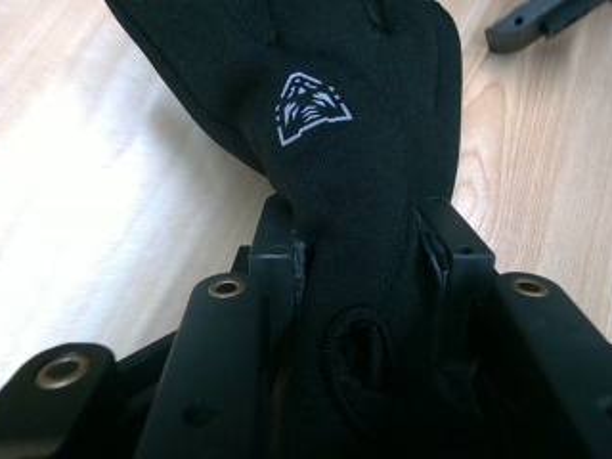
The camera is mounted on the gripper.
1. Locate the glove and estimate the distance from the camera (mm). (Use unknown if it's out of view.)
[349, 144], 93 millimetres
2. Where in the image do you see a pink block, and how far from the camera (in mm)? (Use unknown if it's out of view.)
unknown
